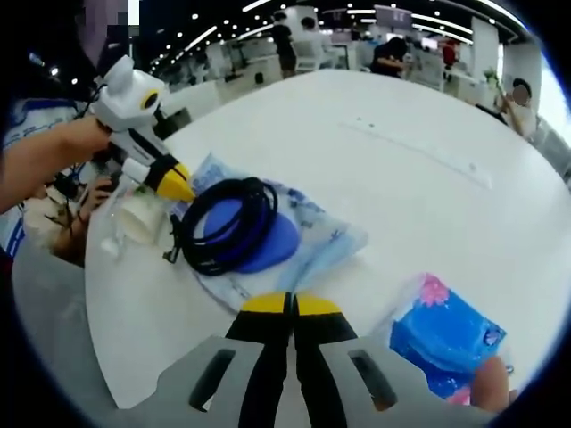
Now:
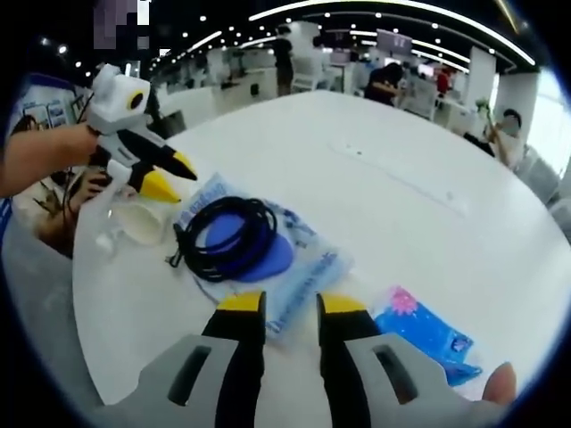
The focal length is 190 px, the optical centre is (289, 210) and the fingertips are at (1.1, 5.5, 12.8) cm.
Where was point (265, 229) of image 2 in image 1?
[265, 211]
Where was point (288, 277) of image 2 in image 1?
[294, 263]
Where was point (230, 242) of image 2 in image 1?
[227, 229]
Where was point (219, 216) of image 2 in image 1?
[217, 202]
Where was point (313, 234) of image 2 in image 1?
[320, 211]
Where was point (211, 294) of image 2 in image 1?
[209, 289]
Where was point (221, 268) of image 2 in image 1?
[219, 260]
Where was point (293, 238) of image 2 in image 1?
[298, 218]
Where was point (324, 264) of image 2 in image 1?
[333, 244]
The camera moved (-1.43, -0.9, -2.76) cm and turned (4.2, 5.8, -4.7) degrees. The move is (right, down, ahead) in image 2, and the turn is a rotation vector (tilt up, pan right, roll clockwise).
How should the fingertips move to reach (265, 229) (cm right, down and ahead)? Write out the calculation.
Same point in image 1: (265, 211)
Lens distortion: small
Without the rotation = (265, 211) rotated by (-4.2, -5.8, 4.7) degrees = (244, 222)
Shift in x = 244 - 265 = -21 px
Pixels from centre = 244 - 289 = -45 px
Depth = (focal length · move right - pixels from centre · move ahead) / shift = (190 · (-1.43) - (-45) · (-2.76)) / (-21) = (-271.7 - 124.2) / (-21) = -395.9 / (-21) = 18.9 cm
Right of the camera = (x - centre x) · depth / focal length = (265 - 289) · 18.9 / 190 = -2.4 cm
Down from the camera = (y - centre y) · depth / focal length = (229 - 210) · 18.9 / 190 = 1.9 cm
Offset = (right, down, depth) - fingertips = (-2.4, 1.9, 18.9) - (1.1, 5.5, 12.8) = (-3.5, -3.6, 6.1) cm
Would the fingertips close on that exact spot? no
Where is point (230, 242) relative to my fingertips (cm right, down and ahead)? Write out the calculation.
Same point in image 1: (227, 229)
Lens distortion: small
Without the rotation = (227, 229) rotated by (-4.2, -5.8, 4.7) degrees = (202, 238)
Shift in x = 202 - 230 = -28 px
Pixels from centre = 202 - 289 = -87 px
Depth = (focal length · move right - pixels from centre · move ahead) / shift = (190 · (-1.43) - (-87) · (-2.76)) / (-28) = (-271.7 - 240.12) / (-28) = -511.82 / (-28) = 18.3 cm
Right of the camera ≈ -5.9 cm
Down from the camera ≈ 3.2 cm
Offset = (right, down, depth) - fingertips = (-5.9, 3.2, 18.3) - (1.1, 5.5, 12.8) = (-7.0, -2.3, 5.5) cm
Would the fingertips close on that exact spot? no
